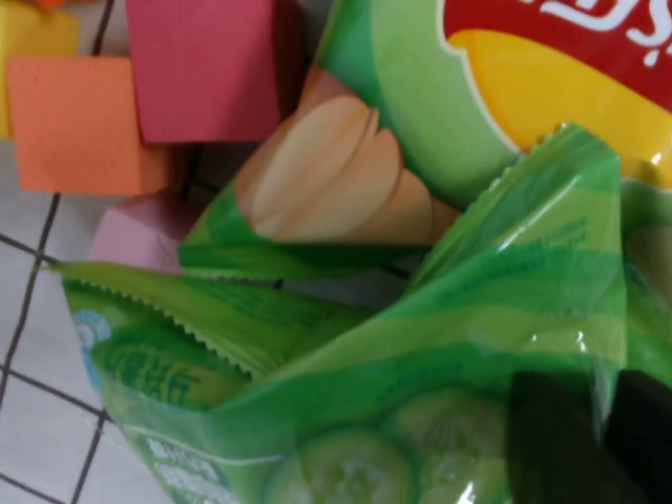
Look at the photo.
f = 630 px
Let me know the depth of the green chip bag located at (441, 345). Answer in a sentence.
The distance from the camera to the green chip bag located at (441, 345) is 0.108 meters.

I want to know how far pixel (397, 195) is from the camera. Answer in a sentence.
Pixel (397, 195) is at a depth of 0.139 meters.

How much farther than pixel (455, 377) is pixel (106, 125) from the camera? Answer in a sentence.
In this image, pixel (106, 125) is behind pixel (455, 377) by roughly 0.054 meters.

